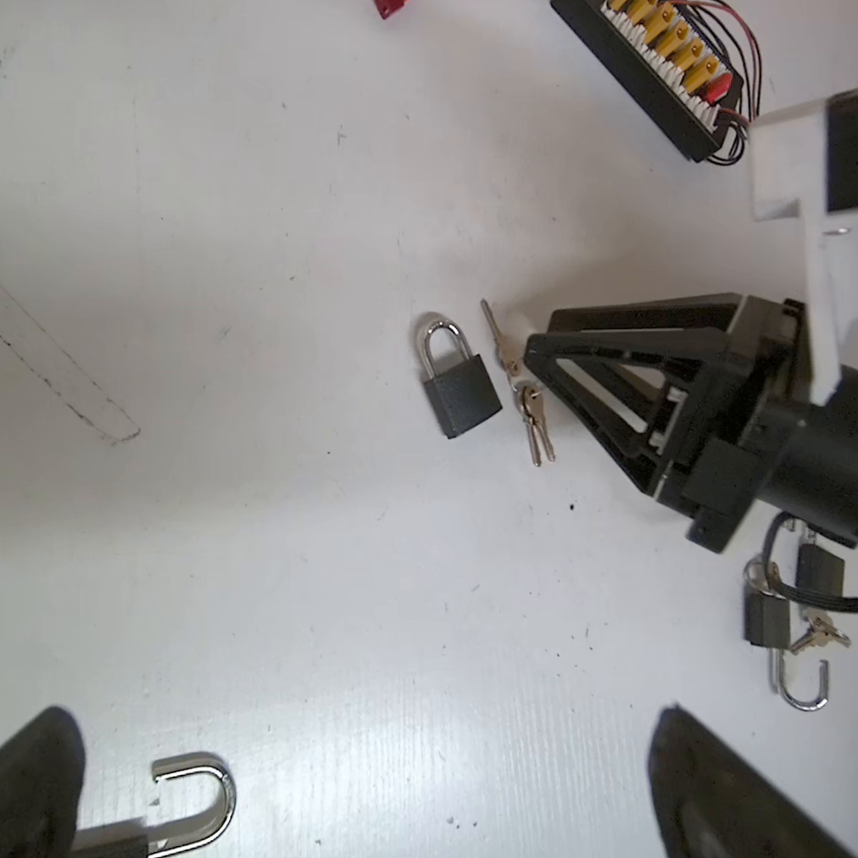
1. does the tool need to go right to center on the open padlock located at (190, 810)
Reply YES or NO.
NO
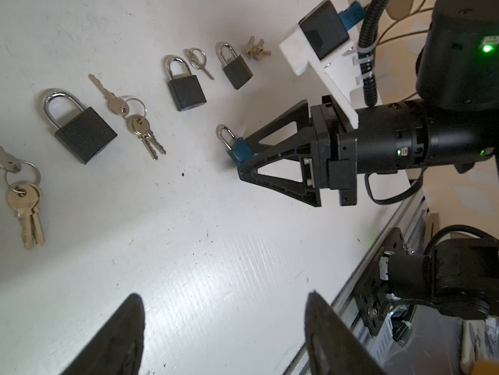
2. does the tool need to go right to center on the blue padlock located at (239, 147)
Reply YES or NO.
YES
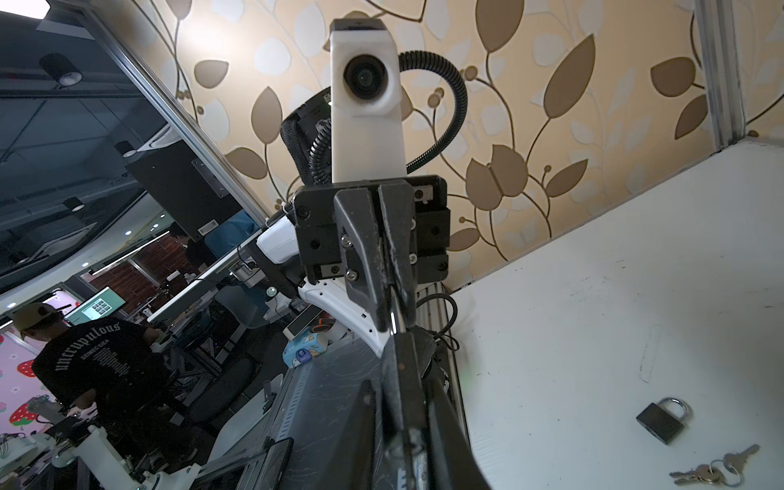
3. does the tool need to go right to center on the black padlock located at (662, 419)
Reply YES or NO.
YES
